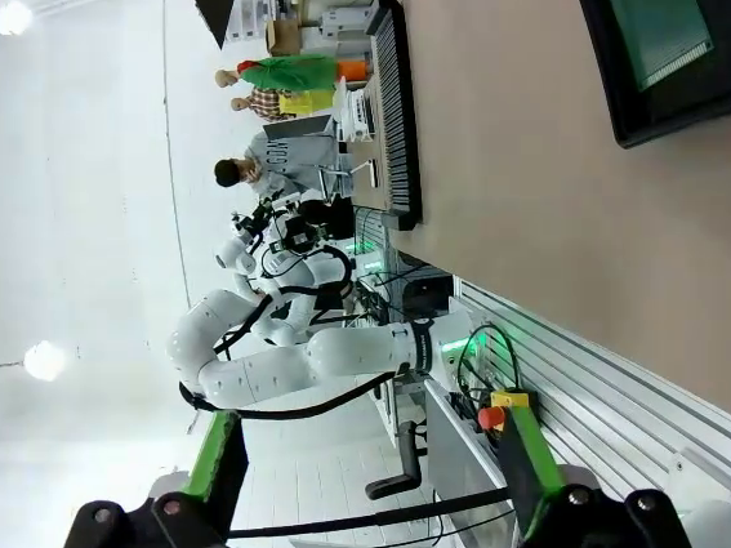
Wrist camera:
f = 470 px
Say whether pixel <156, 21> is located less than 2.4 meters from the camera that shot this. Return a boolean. False
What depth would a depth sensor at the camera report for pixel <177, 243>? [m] 5.19 meters.
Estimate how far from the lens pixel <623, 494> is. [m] 0.50 meters.
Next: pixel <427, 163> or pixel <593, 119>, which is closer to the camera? Pixel <593, 119>.
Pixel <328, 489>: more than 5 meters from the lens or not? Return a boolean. False
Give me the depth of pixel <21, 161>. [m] 4.47 meters.
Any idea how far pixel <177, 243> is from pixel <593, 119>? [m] 5.43 meters.
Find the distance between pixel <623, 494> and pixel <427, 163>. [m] 0.63 meters.
